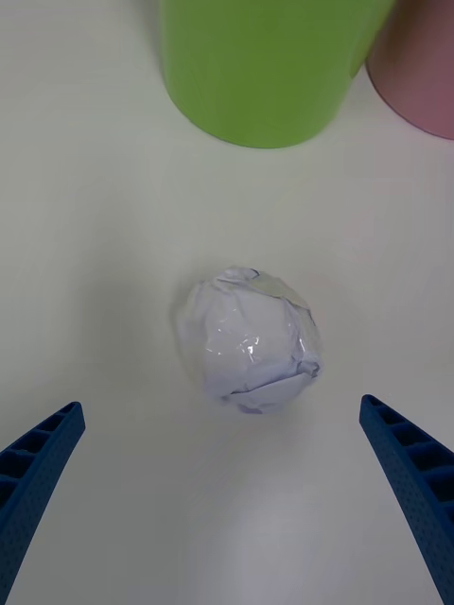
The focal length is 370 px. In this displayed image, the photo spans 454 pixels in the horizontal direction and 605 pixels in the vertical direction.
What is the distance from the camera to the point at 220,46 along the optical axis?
21.7cm

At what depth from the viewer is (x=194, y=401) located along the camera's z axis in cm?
20.9

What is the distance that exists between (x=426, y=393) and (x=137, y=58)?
33.3 cm

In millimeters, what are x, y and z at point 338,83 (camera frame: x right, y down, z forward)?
(76, -149, 249)

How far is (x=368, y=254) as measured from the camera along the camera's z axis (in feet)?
0.86

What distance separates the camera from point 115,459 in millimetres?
192

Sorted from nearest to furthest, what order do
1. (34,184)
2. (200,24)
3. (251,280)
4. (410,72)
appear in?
(251,280) < (200,24) < (34,184) < (410,72)

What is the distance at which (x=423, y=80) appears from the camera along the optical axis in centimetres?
28.3

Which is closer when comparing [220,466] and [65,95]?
[220,466]

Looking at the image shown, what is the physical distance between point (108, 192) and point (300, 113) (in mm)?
145

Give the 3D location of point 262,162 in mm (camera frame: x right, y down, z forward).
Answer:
(28, -109, 283)

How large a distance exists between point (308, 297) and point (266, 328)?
78mm

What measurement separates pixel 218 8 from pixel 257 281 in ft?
0.49

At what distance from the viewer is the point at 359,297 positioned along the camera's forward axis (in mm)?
247

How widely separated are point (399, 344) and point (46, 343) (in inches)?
8.49

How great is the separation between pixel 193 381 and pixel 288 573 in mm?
107

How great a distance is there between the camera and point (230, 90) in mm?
241

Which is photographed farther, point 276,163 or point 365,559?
point 276,163

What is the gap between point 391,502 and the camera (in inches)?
7.99

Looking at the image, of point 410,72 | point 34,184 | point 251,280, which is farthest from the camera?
point 410,72

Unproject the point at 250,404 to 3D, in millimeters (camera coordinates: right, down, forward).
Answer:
(12, 50, 186)

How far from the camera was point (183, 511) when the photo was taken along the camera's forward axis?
18.7cm

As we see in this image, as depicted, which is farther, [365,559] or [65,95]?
[65,95]
